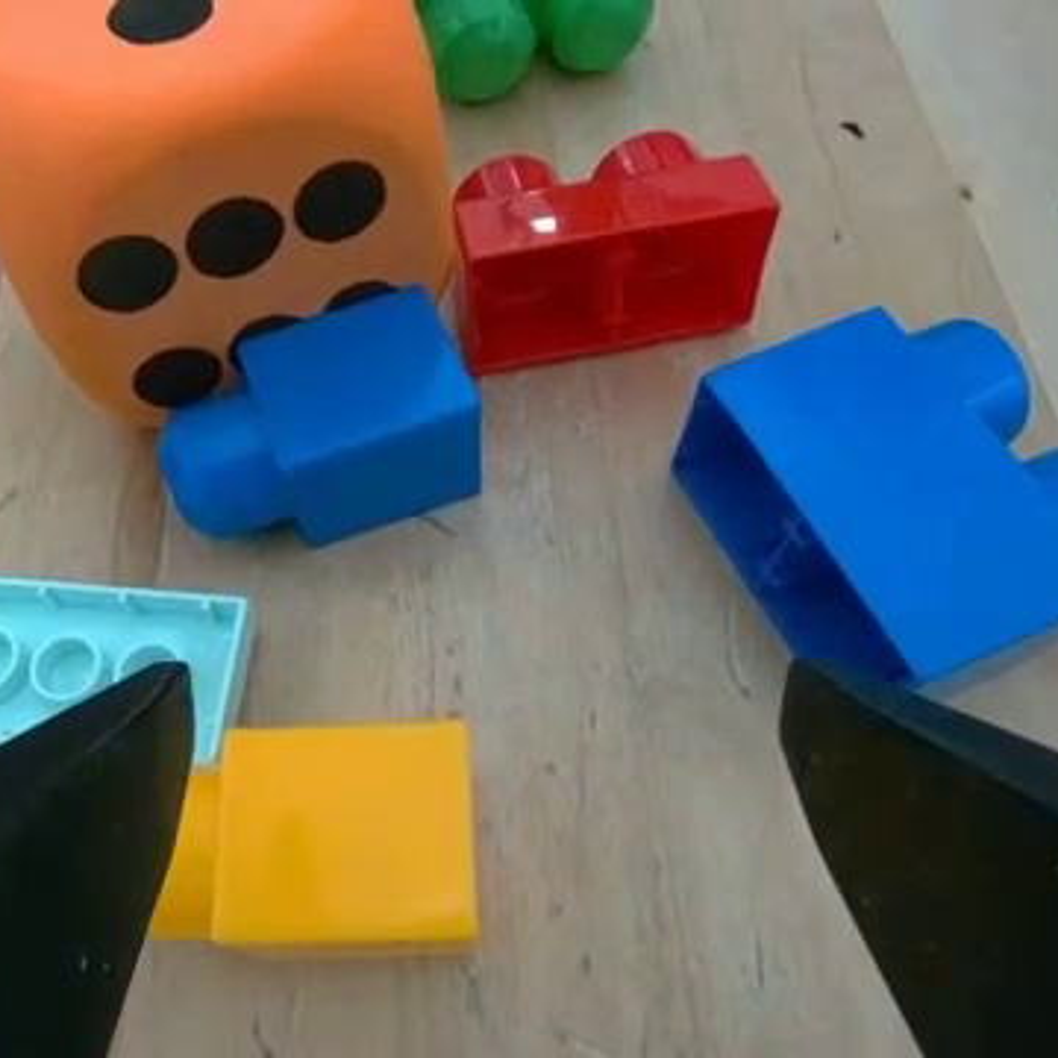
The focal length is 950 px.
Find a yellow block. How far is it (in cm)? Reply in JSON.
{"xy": [324, 827], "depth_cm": 13.8}
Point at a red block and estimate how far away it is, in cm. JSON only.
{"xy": [612, 260], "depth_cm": 19.0}
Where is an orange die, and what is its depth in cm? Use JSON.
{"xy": [201, 136], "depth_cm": 14.4}
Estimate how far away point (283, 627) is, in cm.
18.7
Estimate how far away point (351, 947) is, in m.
0.14
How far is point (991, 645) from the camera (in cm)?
14.2
